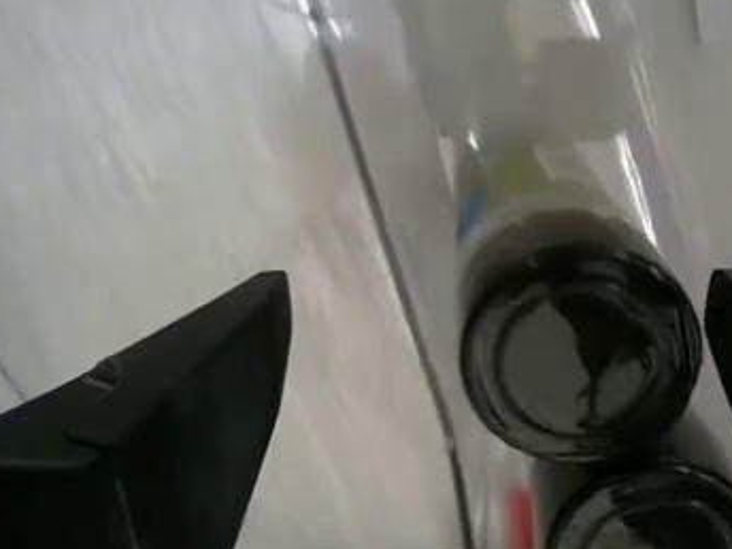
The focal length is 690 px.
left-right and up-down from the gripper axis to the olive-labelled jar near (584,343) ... 13 mm right, 12 mm down
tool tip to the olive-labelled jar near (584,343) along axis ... 10 mm
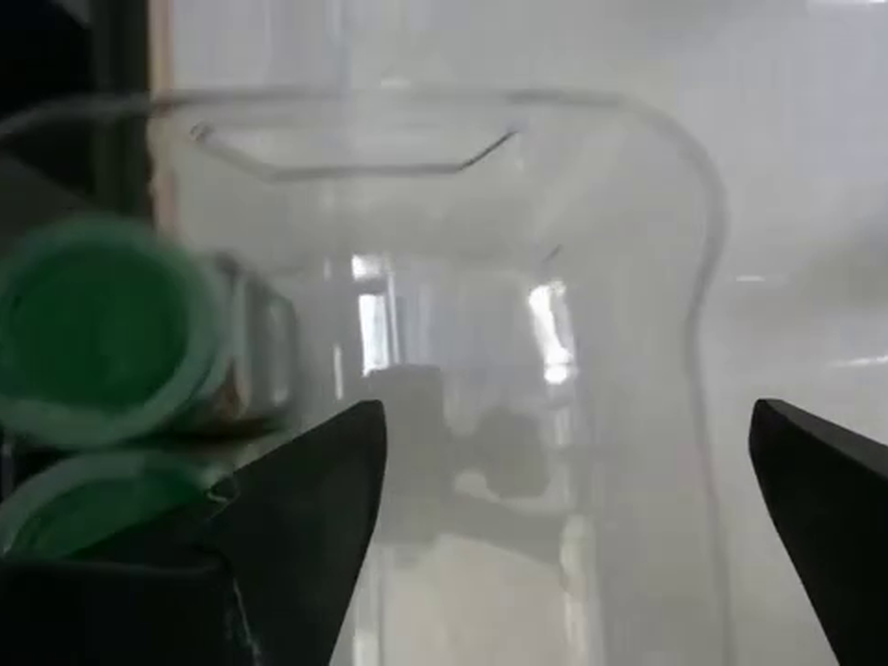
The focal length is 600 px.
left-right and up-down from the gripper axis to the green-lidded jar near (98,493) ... 90 mm left, 11 mm down
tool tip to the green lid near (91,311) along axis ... 10 mm
